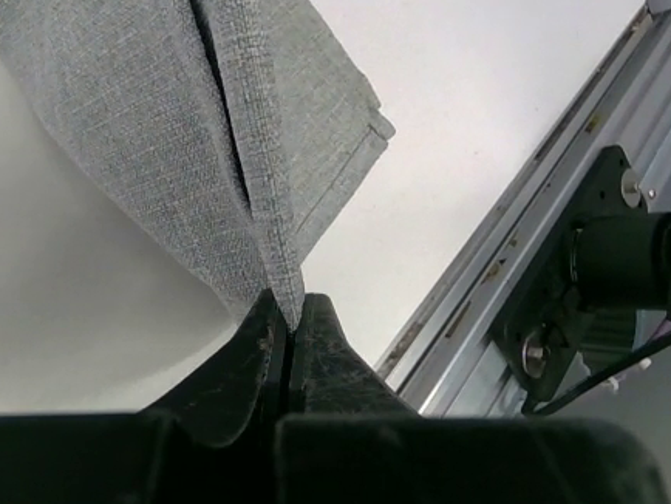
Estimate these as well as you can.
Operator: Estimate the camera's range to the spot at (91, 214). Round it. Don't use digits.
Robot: twenty-two centimetres
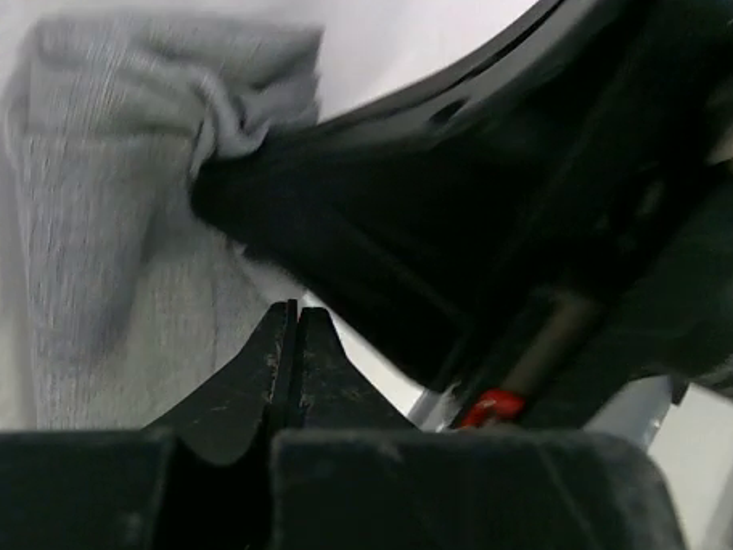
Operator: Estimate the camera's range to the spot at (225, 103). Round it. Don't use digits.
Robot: fifteen centimetres
